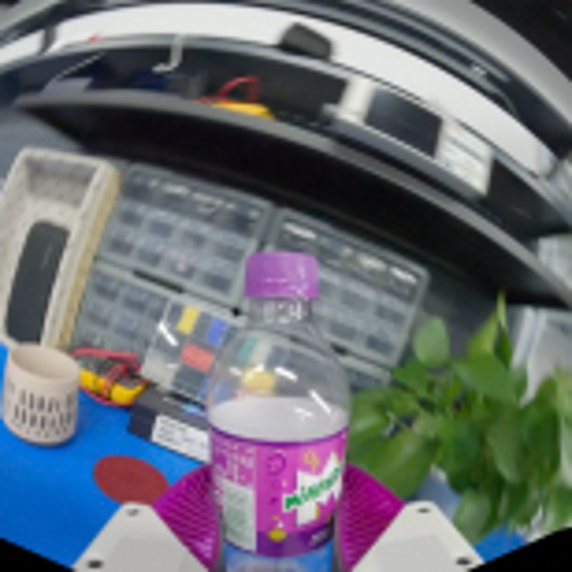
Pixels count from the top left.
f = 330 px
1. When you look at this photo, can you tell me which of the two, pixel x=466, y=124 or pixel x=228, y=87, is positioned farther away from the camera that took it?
pixel x=466, y=124
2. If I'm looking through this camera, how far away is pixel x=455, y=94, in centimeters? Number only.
70.4
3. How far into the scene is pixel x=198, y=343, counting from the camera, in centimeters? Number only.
46.0
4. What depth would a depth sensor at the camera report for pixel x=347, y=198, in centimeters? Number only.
55.3
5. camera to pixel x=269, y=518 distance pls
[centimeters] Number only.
9.3
